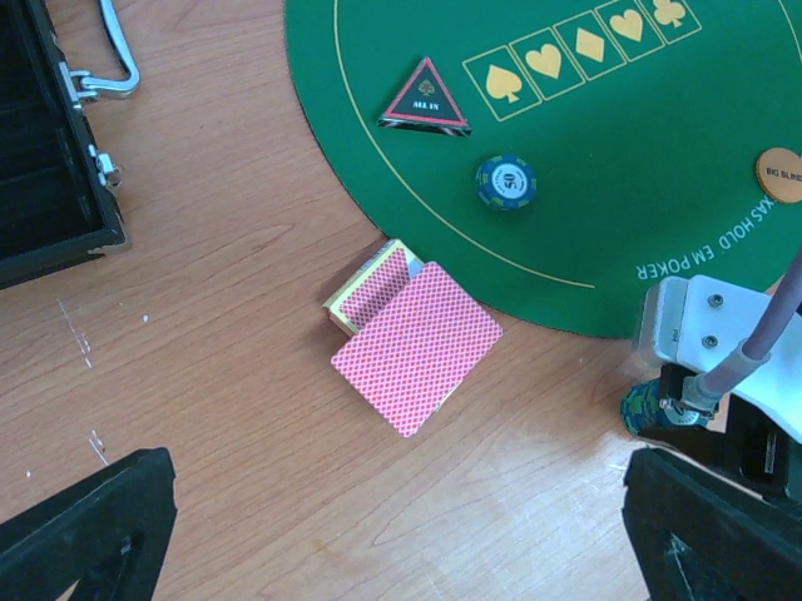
**Question:** I'm wondering how far the dark triangular button seen at (424, 107) is from the red-backed card deck seen at (407, 359).
**Answer:** 0.184m

**Question:** will need to grip the blue chip, how wide is it
**Answer:** 0.042m

**Question:** With the gripper opened to 0.2m, will the red-backed card deck seen at (407, 359) fit between the fingers?
**Answer:** Yes

**Question:** Between the dark triangular button and the red-backed card deck seen at (407, 359), what's closest to the camera?
**Answer:** The red-backed card deck

**Question:** How far does the camera sit from the blue chip?
**Answer:** 0.344m

